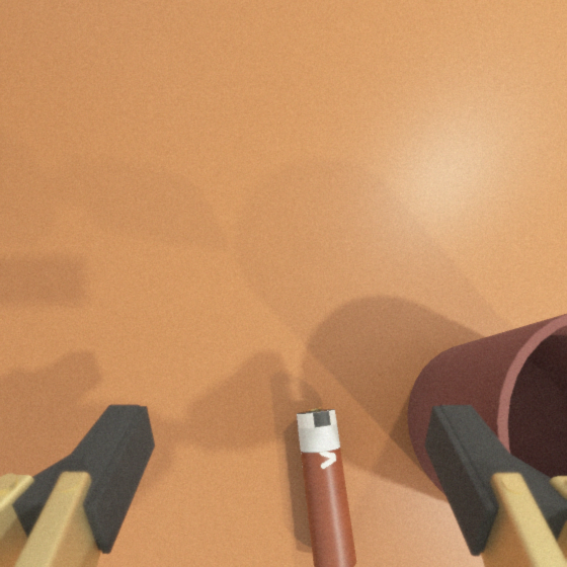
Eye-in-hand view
In your own frame, how far and which ways do you need to move to touch the battery @ (325,489)?
Right: 1.8 centimetres, down: 7.4 centimetres, forward: 3.3 centimetres.
In your own frame, how far and which ways do you need to move to touch the spot at (156,189)?
Left: 9.3 centimetres, up: 4.7 centimetres, forward: 16.9 centimetres.
In your own frame, how far and which ways do you need to move to touch the spot at (337,505)?
Right: 2.4 centimetres, down: 8.0 centimetres, forward: 2.9 centimetres.
Is the spot at (10,370) still farther away than 13 centimetres along the line the tool tip is pointing?
No.
